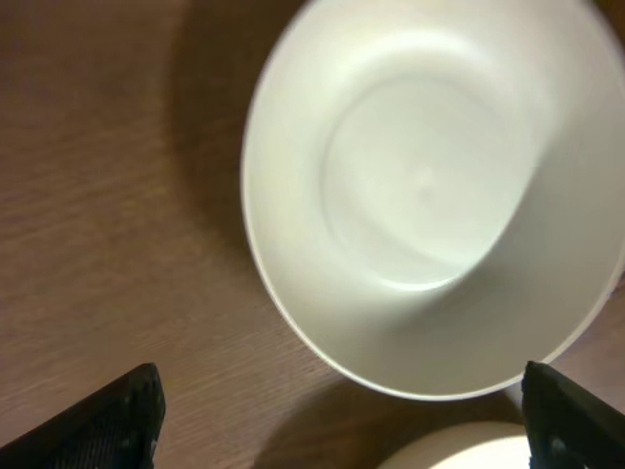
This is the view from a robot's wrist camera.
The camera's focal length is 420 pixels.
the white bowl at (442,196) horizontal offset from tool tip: right by 59 millimetres
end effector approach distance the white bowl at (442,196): 149 millimetres
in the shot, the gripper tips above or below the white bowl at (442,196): below
